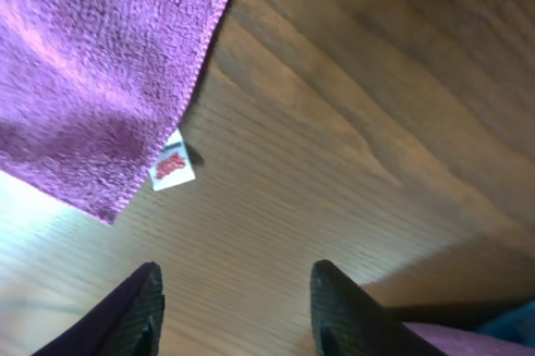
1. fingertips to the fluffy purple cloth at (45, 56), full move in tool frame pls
0.079 meters to the left, 0.049 meters up, 0.080 meters forward
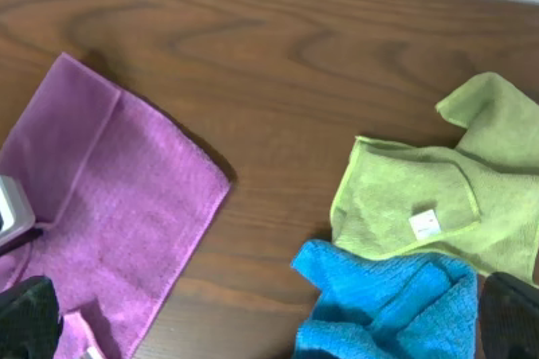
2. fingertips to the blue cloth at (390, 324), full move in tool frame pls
0.109 meters to the right, 0.222 meters down, 0.207 meters forward
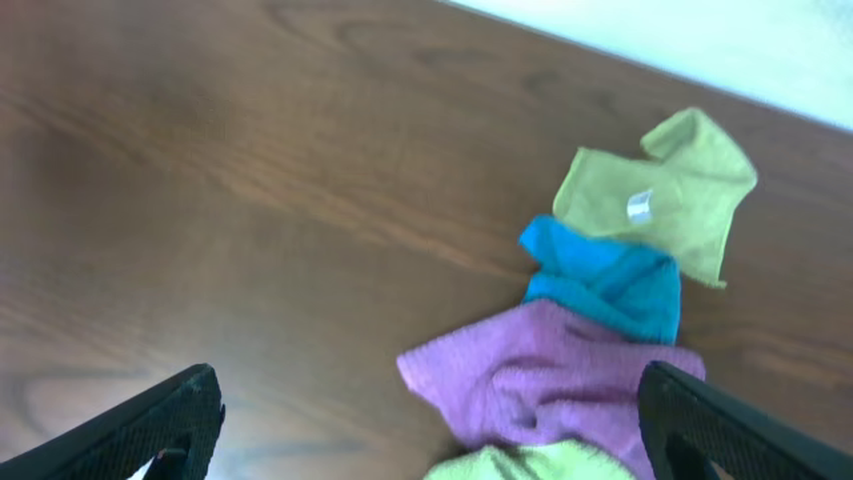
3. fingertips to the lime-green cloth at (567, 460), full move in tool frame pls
0.109 meters to the right, 0.219 meters down, 0.157 meters forward
